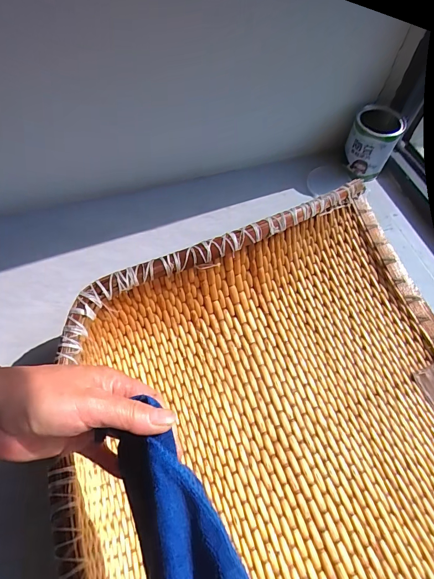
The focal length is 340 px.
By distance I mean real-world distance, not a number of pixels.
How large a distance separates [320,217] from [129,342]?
0.337 meters

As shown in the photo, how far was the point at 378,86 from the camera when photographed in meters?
0.641

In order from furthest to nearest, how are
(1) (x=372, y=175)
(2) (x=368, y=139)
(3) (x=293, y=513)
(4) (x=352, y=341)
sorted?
(1) (x=372, y=175) → (2) (x=368, y=139) → (4) (x=352, y=341) → (3) (x=293, y=513)

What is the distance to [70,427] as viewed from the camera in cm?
21.2

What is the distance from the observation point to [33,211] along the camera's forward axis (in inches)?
23.72

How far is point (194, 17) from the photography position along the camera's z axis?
0.237m

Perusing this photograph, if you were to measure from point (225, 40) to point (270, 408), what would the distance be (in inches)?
16.48

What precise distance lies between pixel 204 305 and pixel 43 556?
355 millimetres

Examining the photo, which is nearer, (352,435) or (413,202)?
(352,435)

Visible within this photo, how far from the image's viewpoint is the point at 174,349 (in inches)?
18.94

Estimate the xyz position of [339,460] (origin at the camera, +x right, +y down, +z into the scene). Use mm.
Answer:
(152, 213, 421)

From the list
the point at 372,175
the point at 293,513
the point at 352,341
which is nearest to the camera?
the point at 293,513

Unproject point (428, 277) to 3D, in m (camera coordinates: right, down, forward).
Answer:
(0.358, -0.020, 0.572)

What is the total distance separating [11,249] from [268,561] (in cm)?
64.5

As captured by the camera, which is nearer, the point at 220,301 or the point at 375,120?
the point at 220,301

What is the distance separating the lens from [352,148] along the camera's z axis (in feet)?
2.142

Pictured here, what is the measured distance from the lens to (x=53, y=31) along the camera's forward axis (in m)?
0.200

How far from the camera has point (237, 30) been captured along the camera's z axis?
1.056ft

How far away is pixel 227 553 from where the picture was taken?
19.3cm

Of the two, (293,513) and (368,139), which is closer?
(293,513)

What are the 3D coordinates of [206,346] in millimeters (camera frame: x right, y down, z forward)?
(-15, 82, 487)

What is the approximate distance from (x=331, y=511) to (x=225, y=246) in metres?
0.339

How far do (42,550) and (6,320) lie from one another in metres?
0.304
